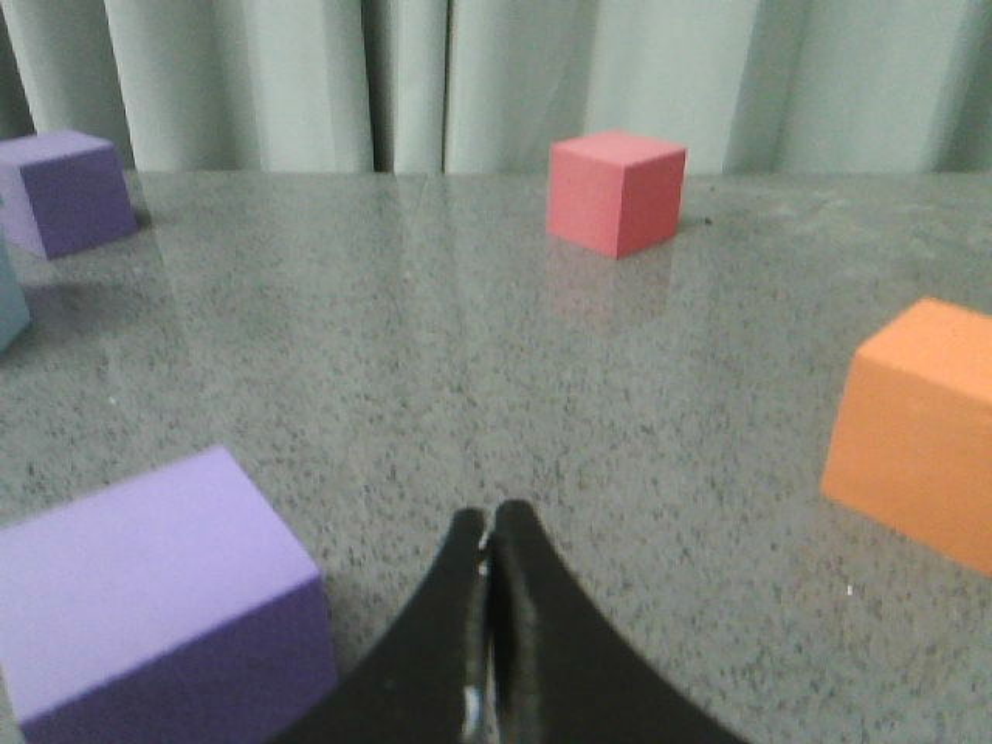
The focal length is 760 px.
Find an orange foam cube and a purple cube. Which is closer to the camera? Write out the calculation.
Orange foam cube: pixel (910, 448), depth ≈ 25.2 cm
Purple cube: pixel (67, 205), depth ≈ 46.7 cm
Compare the depths: 25.2 < 46.7
Closer: orange foam cube
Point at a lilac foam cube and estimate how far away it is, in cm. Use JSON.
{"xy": [163, 608], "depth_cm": 16.3}
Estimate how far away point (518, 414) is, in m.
0.328
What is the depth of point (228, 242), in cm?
49.4
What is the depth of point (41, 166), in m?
0.449
